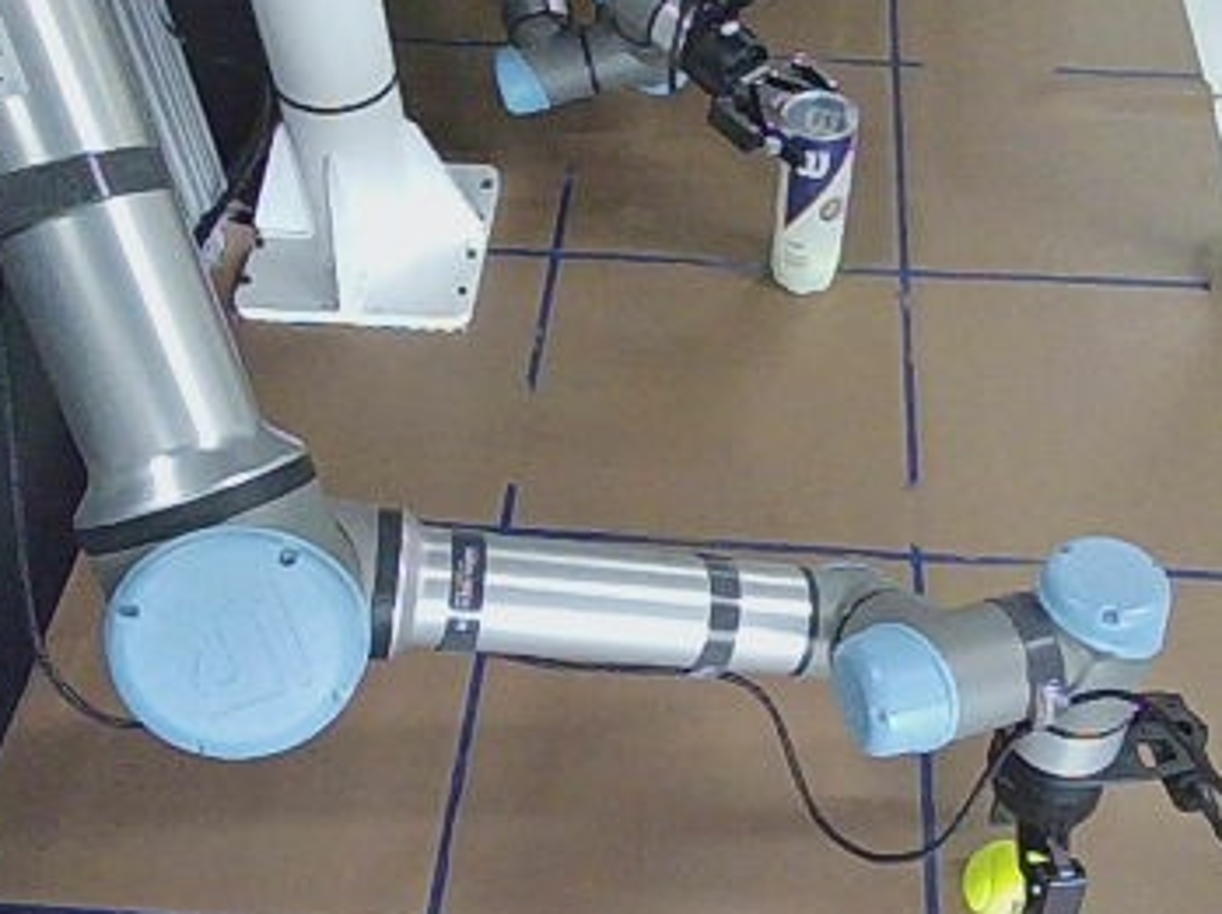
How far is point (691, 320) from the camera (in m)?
1.420
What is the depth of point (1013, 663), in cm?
74.1
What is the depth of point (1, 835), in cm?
106.9
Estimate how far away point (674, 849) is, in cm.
106.3
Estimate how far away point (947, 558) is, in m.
1.236
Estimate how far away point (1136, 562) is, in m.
0.756
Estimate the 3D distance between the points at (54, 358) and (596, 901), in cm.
61.4
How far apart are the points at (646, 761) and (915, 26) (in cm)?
116.1
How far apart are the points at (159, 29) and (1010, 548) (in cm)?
96.9
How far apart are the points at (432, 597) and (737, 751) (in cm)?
41.8
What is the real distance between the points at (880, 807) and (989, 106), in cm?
98.9
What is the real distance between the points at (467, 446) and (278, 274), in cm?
33.0
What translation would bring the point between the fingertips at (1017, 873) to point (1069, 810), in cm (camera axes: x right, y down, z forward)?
0.3, -7.0, -12.1
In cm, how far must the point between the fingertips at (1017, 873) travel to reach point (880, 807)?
14.0
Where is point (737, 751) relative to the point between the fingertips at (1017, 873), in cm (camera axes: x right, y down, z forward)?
-20.6, -7.5, 13.4
